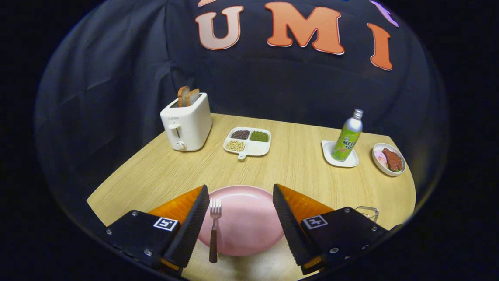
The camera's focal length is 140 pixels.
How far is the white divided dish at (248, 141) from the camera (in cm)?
49.8
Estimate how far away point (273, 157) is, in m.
0.438
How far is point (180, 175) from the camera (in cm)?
37.2
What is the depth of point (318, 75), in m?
0.528
